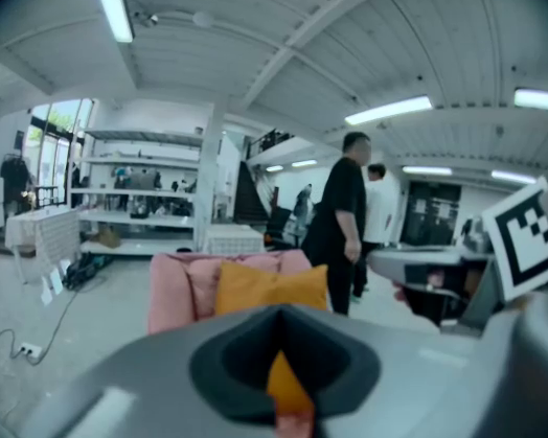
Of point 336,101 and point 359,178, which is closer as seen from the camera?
point 359,178

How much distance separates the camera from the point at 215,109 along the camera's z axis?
2.254 meters

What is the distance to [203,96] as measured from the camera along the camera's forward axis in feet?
7.045

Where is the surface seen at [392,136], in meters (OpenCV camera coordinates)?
(2.447, -1.759, 2.611)

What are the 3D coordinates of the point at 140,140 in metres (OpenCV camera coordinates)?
(-2.067, -1.242, 1.905)

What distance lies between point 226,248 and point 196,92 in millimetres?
2599

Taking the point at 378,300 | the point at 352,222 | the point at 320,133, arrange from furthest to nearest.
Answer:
the point at 320,133
the point at 378,300
the point at 352,222

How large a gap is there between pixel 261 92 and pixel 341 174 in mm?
2304

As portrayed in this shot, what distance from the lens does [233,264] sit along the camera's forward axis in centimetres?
52.4

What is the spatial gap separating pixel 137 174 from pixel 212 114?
4.820 ft

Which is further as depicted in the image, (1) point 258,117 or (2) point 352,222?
(1) point 258,117

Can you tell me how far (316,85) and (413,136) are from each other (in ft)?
7.314

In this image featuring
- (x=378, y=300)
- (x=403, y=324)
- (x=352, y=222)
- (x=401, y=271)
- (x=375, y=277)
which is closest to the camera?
(x=401, y=271)

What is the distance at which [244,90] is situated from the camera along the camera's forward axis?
2.221 m

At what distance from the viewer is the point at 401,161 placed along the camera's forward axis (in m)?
3.393

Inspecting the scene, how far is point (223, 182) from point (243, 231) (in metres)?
3.091

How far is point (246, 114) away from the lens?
254.8 cm

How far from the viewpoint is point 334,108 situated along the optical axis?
233.7cm

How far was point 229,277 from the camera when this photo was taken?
0.485 m

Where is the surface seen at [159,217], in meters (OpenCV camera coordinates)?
(-1.736, -0.032, 2.102)

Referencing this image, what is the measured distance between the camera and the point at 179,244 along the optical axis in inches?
88.53

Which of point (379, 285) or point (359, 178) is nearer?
point (359, 178)

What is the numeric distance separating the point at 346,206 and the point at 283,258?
1.638ft
